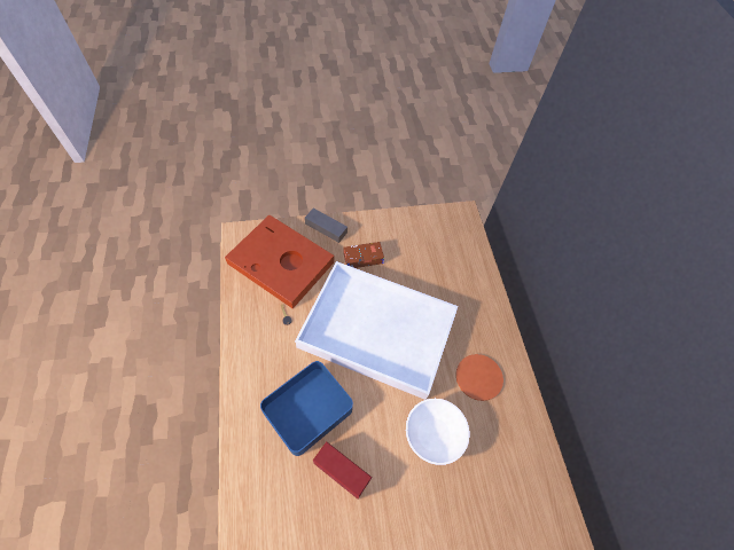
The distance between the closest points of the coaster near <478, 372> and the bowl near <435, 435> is 2.1 in.
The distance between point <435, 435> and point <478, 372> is 6.0 in.
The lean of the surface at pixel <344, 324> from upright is 90 degrees.
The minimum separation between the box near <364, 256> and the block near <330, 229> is 1.2 in.
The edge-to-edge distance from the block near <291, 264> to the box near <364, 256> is 0.9 in.
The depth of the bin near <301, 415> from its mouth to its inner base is 1.5 in.
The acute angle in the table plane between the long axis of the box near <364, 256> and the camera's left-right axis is 12 degrees.
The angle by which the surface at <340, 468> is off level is 0 degrees.
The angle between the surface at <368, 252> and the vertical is 90 degrees.
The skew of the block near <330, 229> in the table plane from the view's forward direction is 63 degrees.
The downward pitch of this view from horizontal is 60 degrees.
